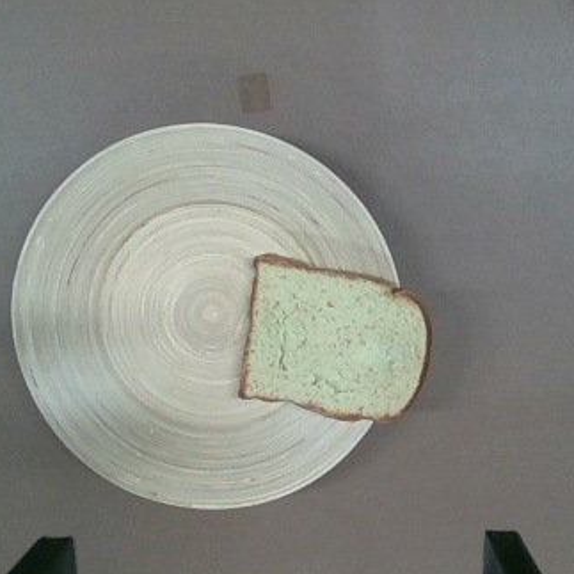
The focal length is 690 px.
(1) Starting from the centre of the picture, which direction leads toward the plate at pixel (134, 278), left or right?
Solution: left
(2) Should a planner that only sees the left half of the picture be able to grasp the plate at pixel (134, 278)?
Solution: yes
